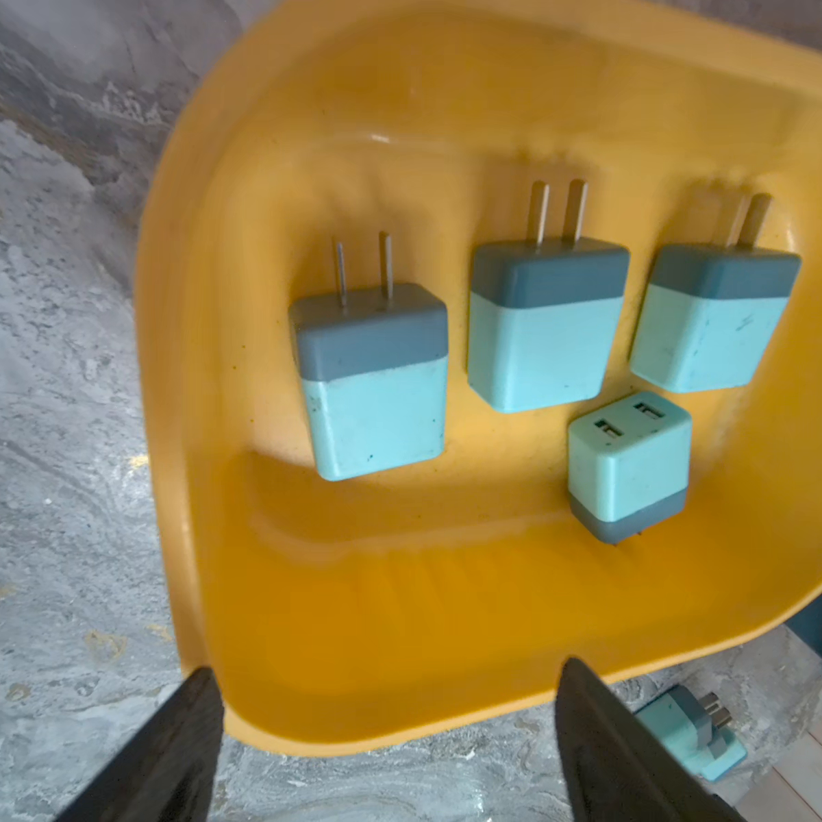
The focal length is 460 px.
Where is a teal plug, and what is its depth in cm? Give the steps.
Pixel: (548, 286)
Edges: (471, 291), (622, 302)
Apparent span = √((622 - 471)² + (302 - 291)²) = 151 px
Physical span ≈ 4.6 cm
Depth = focal length × physical span / apparent span = 460 × 4.6 / 151 = 14.0 cm
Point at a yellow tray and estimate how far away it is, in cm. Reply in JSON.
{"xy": [383, 606], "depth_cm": 16.5}
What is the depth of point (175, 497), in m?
0.081
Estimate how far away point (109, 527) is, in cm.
15.0
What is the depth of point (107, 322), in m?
0.125
